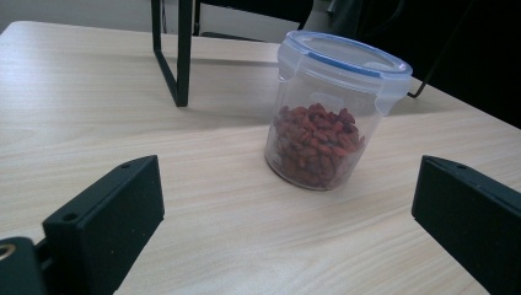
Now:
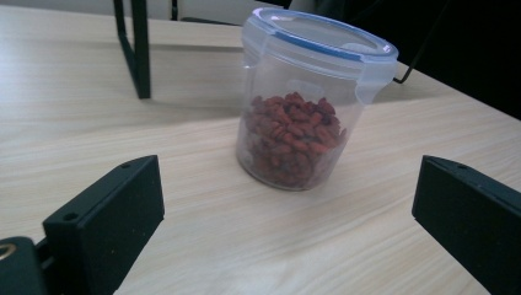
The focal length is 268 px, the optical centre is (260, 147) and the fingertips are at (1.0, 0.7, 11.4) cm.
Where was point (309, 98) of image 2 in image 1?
[330, 109]
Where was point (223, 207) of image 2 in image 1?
[255, 201]
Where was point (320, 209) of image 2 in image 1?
[341, 207]
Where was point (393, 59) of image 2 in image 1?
[408, 76]
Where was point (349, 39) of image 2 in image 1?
[370, 59]
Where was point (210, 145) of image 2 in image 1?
[242, 148]
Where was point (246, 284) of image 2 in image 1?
[279, 265]
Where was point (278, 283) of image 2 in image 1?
[305, 266]
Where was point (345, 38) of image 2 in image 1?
[366, 58]
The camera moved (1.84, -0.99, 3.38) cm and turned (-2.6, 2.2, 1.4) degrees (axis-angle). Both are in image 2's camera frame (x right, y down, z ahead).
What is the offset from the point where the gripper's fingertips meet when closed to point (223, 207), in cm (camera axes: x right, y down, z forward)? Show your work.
Same point in image 1: (255, 201)
Lens distortion: small
With the camera's turn undone = (255, 201) rotated by (2.6, -2.2, -1.4) degrees = (246, 189)
Shift in x = 246 - 223 = 23 px
Pixels from centre = 246 - 260 = -14 px
Depth = (focal length * move right - pixels from centre * move ahead) / shift = (268 * 1.84 - (-14) * 3.38) / 23 = (493.12 - (-47.32)) / 23 = 540.44 / 23 = 23.5 cm
Right of the camera = (x - centre x) * depth / focal length = (223 - 260) * 23.5 / 268 = -3.2 cm
Down from the camera = (y - centre y) * depth / focal length = (207 - 147) * 23.5 / 268 = 5.3 cm
Offset = (right, down, depth) - fingertips = (-3.2, 5.3, 23.5) - (1.0, 0.7, 11.4) = (-4.2, 4.6, 12.1) cm
If I closed now, would that point be between the fingertips? no
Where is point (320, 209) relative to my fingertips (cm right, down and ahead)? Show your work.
Same point in image 1: (341, 207)
Lens distortion: small
With the camera's turn undone = (341, 207) rotated by (2.6, -2.2, -1.4) degrees = (330, 192)
Shift in y = 192 - 209 = -17 px
Pixels from centre = 192 - 147 = 45 px
Depth = (focal length * move down - pixels from centre * move ahead) / shift = (268 * (-0.99) - 45 * 3.38) / (-17) = (-265.32 - 152.1) / (-17) = -417.42 / (-17) = 24.6 cm
Right of the camera = (x - centre x) * depth / focal length = (320 - 260) * 24.6 / 268 = 5.5 cm
Down from the camera = (y - centre y) * depth / focal length = (209 - 147) * 24.6 / 268 = 5.7 cm
Offset = (right, down, depth) - fingertips = (5.5, 5.7, 24.6) - (1.0, 0.7, 11.4) = (4.5, 5.0, 13.2) cm
If I closed now, would that point be between the fingertips? no
